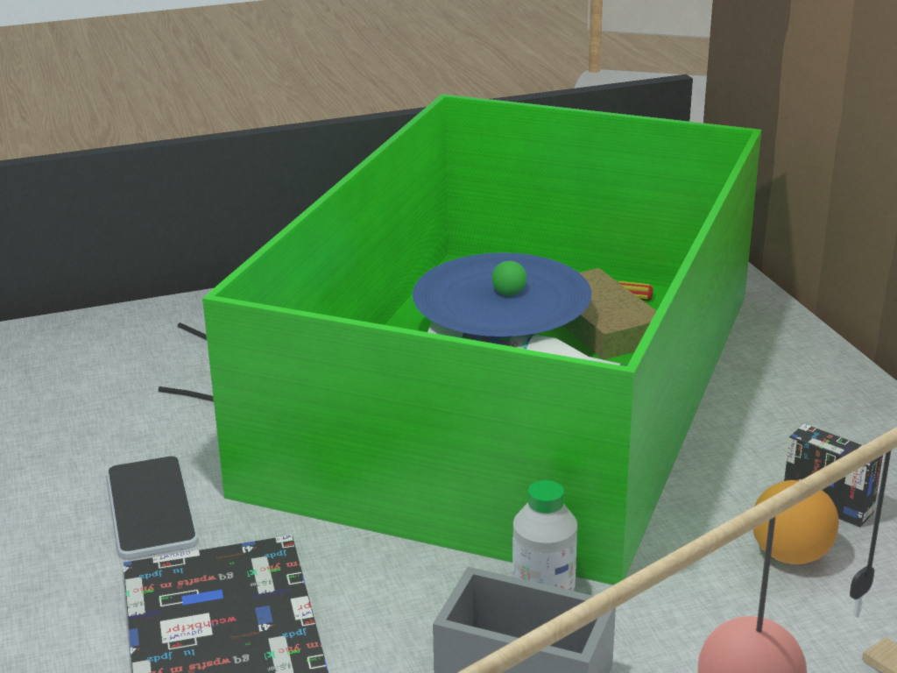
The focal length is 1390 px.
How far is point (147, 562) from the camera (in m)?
1.261
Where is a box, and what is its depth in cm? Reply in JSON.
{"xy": [824, 451], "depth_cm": 130.0}
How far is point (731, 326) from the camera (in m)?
1.646
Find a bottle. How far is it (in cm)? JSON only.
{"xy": [545, 538], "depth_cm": 116.6}
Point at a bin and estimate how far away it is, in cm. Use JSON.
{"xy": [516, 619], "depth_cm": 115.2}
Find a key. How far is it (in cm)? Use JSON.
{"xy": [860, 587], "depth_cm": 91.3}
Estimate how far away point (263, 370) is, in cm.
127.0
